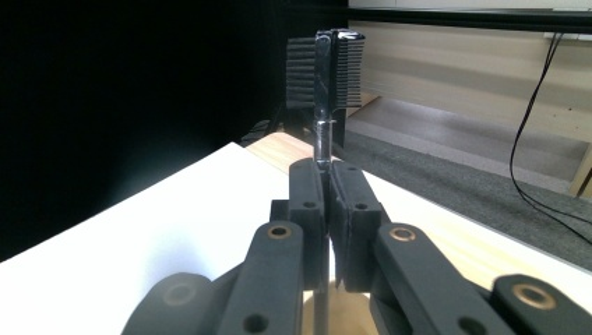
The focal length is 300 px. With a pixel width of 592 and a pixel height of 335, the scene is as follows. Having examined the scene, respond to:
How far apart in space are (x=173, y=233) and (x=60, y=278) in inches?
5.27

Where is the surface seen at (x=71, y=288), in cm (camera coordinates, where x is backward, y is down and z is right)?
(-34.3, 13.9, -25.5)

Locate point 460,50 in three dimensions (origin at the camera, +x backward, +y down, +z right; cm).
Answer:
(-116.8, -44.8, 63.8)

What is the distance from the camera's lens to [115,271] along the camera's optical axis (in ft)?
1.16

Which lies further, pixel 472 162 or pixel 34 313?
pixel 472 162

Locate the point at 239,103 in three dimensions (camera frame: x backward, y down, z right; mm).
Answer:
(-1126, -232, -208)

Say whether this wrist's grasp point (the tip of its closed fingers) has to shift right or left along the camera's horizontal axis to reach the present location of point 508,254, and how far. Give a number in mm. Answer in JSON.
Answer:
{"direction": "right", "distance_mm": 217}

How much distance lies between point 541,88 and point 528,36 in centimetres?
18.7

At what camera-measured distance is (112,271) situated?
35.4 cm

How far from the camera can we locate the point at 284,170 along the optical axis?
1.610 feet

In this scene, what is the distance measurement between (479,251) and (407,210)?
0.302ft

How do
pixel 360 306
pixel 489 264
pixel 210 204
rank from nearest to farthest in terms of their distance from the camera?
pixel 360 306, pixel 489 264, pixel 210 204

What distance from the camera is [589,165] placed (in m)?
1.11

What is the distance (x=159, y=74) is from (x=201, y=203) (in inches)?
25.08

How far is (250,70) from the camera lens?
3.624 ft

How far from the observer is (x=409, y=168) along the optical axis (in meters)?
1.45

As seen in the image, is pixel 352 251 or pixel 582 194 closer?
pixel 352 251

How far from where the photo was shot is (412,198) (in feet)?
1.33

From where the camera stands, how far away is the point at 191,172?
0.49 m

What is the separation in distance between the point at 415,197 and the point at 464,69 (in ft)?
3.36

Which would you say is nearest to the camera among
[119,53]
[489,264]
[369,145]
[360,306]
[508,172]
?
[360,306]

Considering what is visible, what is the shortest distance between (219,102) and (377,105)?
121.2 centimetres

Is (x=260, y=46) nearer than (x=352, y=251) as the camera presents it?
No

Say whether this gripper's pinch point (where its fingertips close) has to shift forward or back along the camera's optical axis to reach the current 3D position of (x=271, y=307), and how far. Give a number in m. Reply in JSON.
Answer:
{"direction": "back", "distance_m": 0.065}

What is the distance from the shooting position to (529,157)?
1.37 m

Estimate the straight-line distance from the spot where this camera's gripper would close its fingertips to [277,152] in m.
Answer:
0.43

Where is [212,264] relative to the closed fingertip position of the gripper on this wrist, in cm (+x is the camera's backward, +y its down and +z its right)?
(-22.9, 10.4, -10.2)
